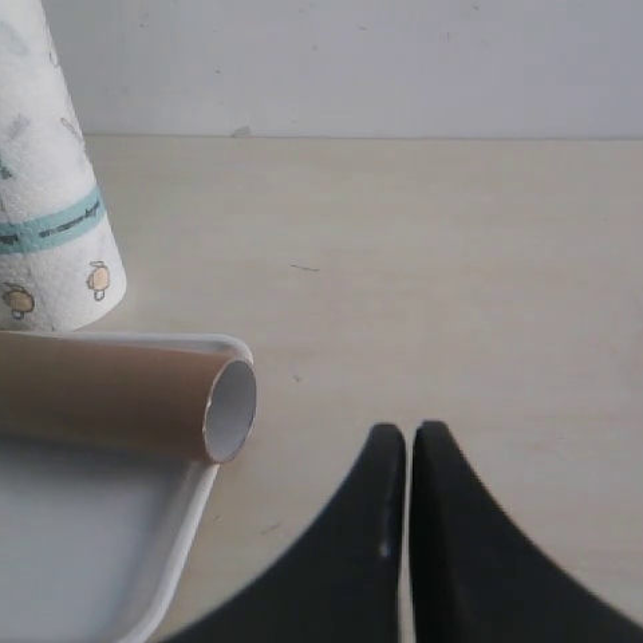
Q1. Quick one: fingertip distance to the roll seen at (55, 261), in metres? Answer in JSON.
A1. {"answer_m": 0.352}

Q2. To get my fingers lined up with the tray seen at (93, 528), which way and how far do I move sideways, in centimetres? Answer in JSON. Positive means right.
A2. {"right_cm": -14.5}

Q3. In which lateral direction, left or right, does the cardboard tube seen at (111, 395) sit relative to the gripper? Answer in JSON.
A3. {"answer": "left"}

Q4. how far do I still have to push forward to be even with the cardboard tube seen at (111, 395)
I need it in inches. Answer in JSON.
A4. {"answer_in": 6.6}

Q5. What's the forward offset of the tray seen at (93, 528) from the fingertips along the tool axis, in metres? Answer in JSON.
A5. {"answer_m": 0.149}

